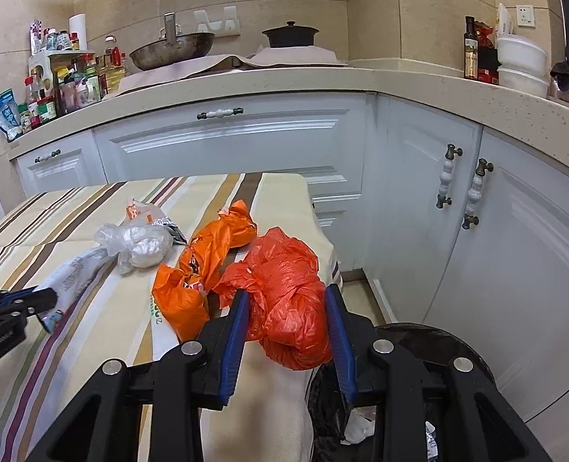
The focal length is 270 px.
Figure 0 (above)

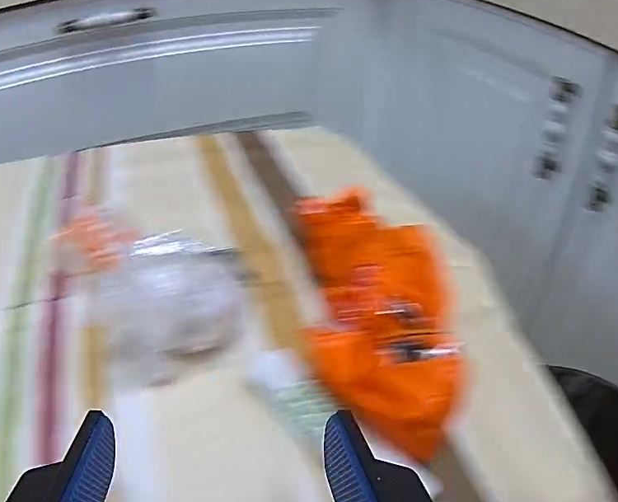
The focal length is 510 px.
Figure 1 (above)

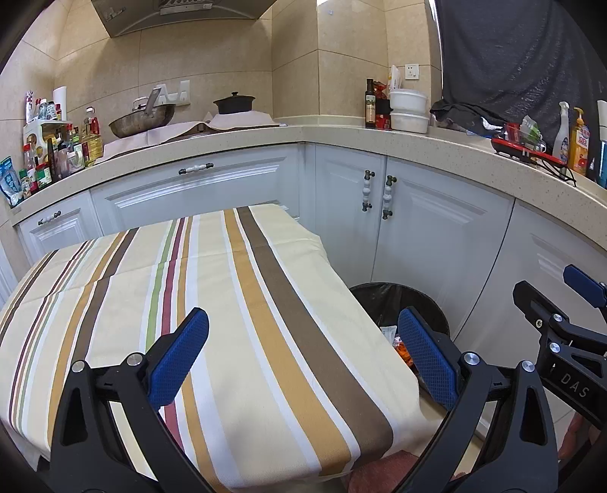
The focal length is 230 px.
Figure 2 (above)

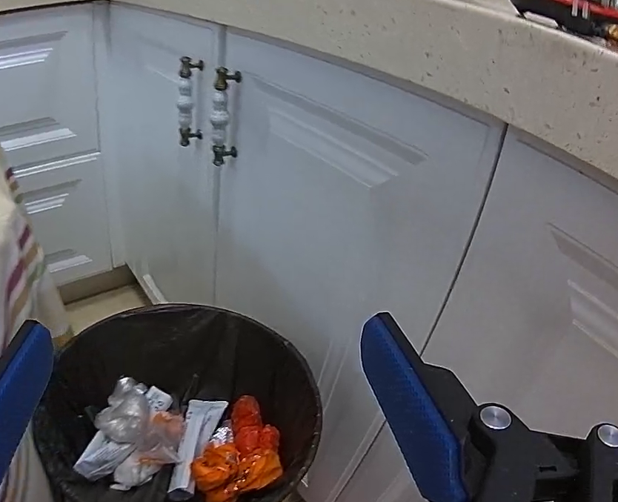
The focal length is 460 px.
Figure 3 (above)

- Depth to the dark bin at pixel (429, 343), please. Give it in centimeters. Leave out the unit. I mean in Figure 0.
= 35.3
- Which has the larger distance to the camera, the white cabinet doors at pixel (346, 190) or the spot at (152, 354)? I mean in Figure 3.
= spot at (152, 354)
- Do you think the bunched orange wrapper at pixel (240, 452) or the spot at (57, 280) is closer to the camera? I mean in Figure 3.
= bunched orange wrapper at pixel (240, 452)
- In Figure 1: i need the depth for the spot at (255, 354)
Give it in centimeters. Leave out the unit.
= 22.8
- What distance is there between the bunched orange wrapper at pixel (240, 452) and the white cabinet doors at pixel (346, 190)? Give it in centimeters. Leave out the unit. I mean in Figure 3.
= 29.0
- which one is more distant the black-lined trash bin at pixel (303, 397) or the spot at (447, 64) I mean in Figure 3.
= black-lined trash bin at pixel (303, 397)
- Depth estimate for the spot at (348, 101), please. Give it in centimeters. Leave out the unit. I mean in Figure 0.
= 65.1
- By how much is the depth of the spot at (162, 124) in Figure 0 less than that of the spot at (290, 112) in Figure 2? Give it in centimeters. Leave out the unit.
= 44.9
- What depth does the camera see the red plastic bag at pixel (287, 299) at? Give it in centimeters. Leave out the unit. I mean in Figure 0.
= 11.6
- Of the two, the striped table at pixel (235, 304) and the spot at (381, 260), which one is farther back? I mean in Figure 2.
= spot at (381, 260)
